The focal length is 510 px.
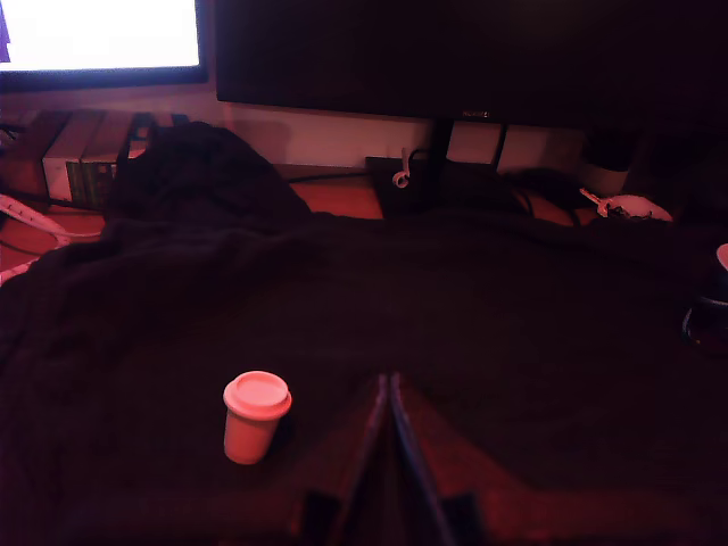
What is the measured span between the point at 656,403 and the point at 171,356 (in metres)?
0.332

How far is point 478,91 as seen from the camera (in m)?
0.565

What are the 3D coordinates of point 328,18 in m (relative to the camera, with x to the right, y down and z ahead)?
(-0.037, -0.245, 0.487)

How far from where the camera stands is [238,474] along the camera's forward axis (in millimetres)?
271

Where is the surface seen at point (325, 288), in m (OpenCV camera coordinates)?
(-0.033, 0.009, 0.408)

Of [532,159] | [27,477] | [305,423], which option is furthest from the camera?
[532,159]

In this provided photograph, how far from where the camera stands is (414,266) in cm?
45.5

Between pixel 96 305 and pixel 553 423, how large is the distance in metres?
0.301

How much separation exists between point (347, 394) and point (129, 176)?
0.270 m

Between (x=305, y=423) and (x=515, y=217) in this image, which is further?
(x=515, y=217)

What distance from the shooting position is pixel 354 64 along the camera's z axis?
1.697ft

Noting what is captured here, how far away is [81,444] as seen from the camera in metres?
0.259

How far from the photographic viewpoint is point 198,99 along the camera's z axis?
59.8cm

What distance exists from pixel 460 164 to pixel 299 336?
394 millimetres

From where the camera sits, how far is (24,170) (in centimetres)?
45.5

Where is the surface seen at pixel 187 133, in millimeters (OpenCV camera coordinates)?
(-166, -132, 474)

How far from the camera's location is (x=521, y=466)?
30.5 centimetres

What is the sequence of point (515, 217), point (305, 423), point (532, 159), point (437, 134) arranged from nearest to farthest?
1. point (305, 423)
2. point (515, 217)
3. point (437, 134)
4. point (532, 159)

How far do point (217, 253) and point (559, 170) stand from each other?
55.8 cm

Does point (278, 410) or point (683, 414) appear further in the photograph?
point (683, 414)

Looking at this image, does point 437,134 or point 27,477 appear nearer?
point 27,477

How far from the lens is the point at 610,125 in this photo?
0.621 metres

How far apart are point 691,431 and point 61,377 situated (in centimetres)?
39.2
